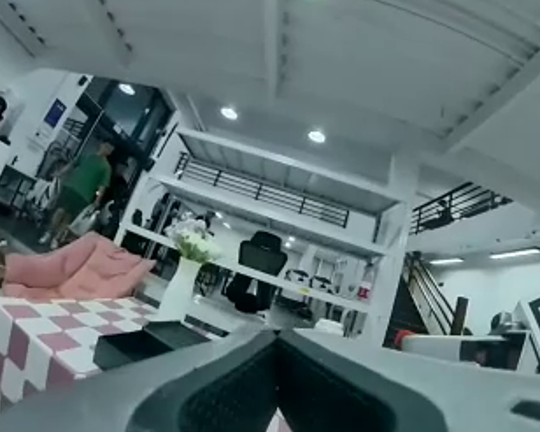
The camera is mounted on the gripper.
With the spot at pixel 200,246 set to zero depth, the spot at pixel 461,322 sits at 3.06 m.
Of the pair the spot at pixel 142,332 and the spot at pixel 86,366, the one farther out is the spot at pixel 142,332.
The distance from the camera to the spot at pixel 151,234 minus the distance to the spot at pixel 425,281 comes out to -3.72 m.
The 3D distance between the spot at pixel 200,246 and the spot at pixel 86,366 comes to 0.48 m.
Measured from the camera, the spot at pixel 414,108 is 2.28 m away.
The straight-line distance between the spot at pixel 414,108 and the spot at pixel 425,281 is 4.66 m.
